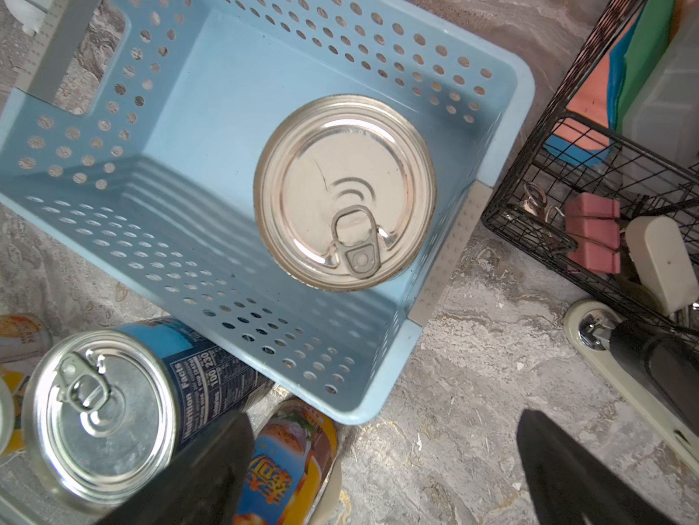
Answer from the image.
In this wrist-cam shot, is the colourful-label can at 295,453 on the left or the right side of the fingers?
Left

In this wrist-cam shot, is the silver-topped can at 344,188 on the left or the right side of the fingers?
Left

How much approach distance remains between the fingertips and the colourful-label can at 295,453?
0.056 metres

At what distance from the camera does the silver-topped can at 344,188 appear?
0.141 metres

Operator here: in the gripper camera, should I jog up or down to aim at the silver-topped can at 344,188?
Up

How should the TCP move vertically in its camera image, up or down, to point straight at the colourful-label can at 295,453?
Down

